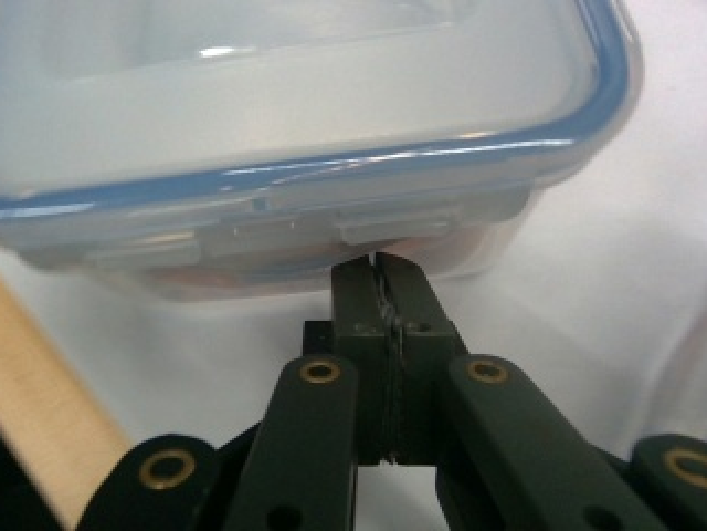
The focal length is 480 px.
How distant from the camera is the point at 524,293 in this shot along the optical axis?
0.436 ft

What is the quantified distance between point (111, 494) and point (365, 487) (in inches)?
3.31

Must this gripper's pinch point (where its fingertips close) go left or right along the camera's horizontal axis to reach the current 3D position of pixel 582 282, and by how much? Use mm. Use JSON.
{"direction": "right", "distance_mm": 60}

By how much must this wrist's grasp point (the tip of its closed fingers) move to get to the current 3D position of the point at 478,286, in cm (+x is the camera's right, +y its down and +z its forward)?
(3.0, -0.1, 1.7)

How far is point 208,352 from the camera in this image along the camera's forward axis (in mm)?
140

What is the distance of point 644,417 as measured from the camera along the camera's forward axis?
11.0 cm

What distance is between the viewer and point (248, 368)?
128mm

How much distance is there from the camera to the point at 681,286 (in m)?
0.134

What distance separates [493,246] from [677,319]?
53 mm

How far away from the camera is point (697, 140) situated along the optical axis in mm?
148

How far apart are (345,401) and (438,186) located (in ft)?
0.128

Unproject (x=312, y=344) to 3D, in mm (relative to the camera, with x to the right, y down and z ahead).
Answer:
(-8, 14, 88)

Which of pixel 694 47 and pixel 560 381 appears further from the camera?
pixel 694 47

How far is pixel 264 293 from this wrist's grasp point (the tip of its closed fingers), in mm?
37

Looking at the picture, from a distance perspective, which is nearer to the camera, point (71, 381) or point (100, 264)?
point (100, 264)

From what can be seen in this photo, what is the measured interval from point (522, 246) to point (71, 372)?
0.456ft

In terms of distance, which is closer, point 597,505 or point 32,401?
point 597,505

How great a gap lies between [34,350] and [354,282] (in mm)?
111

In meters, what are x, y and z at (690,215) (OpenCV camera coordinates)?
(0.095, -0.014, 0.140)

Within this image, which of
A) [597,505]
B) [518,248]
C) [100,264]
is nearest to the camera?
[597,505]

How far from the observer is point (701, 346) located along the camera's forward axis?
0.399 ft

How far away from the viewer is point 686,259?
0.444ft

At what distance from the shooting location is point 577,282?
5.38 inches

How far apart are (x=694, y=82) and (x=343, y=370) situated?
0.155 m

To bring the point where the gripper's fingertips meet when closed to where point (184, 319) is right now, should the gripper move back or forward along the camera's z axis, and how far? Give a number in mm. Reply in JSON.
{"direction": "forward", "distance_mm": 31}

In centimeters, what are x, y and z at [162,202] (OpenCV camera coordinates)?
(-3.2, -1.0, 7.8)

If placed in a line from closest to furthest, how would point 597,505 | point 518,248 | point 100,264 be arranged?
point 597,505 → point 100,264 → point 518,248
